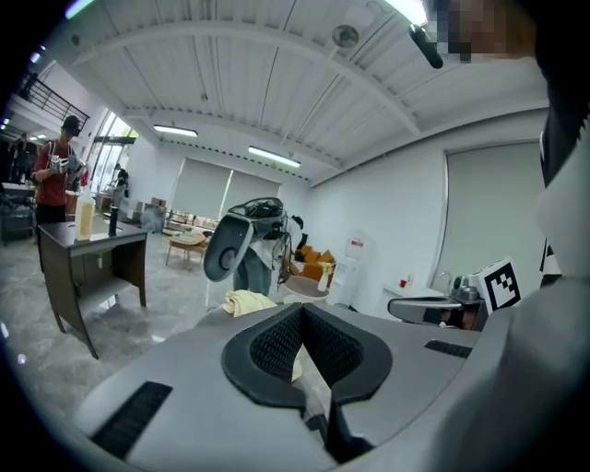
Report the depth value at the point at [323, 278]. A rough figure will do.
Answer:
The estimated depth of the point at [323, 278] from the camera is 159 centimeters.
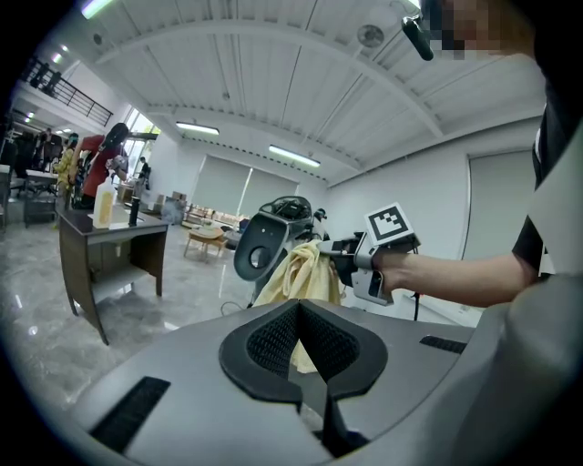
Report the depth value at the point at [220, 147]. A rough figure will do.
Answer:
The estimated depth of the point at [220, 147] from the camera is 350 centimeters.
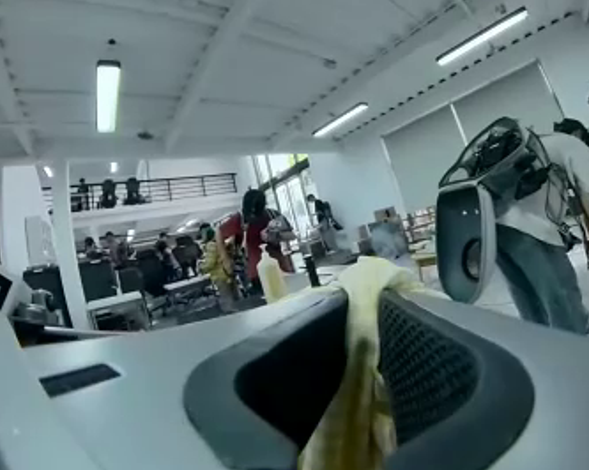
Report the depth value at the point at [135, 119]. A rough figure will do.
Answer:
The estimated depth of the point at [135, 119] from the camera is 318 centimeters.
